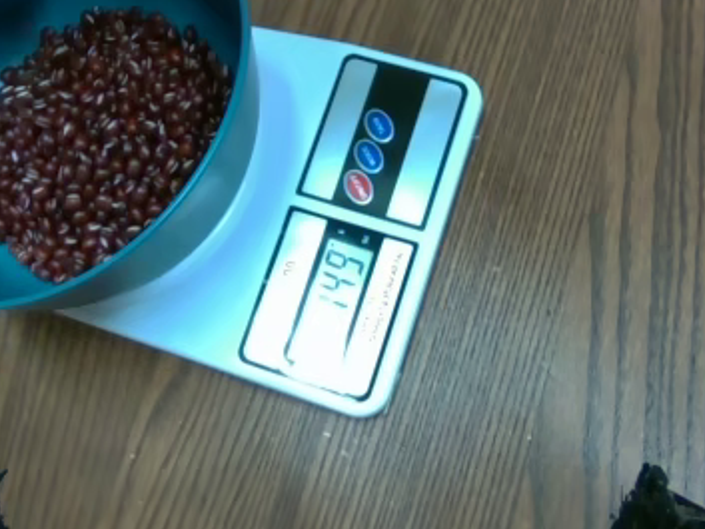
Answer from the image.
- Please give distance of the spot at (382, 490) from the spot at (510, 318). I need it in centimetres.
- About 8.6 centimetres, straight-line.
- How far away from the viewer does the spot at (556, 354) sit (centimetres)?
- That's 26.0 centimetres.
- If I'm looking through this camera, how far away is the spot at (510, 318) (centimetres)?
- 26.7 centimetres.
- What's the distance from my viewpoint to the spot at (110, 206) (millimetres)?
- I'd estimate 248 millimetres.
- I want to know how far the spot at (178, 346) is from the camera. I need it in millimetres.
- Approximately 267 millimetres.
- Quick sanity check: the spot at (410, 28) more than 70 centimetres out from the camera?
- Nope.
